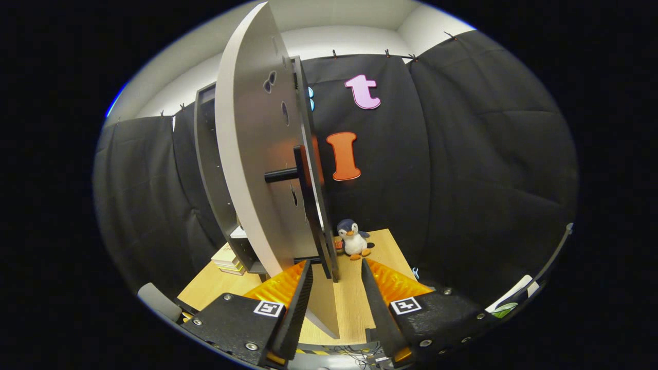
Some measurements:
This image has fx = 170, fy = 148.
How much further from the lens than the wooden table at x=354, y=303 is the point at x=411, y=82? Give it in centimetres. Just the number.
Answer:
39.4
Nearer to camera: the point at x=424, y=193, or the point at x=438, y=162?
Answer:
point at x=438, y=162
Ranking the point at x=235, y=257 and the point at x=398, y=146 by distance from the camera, which comes out farther?
Answer:
point at x=398, y=146
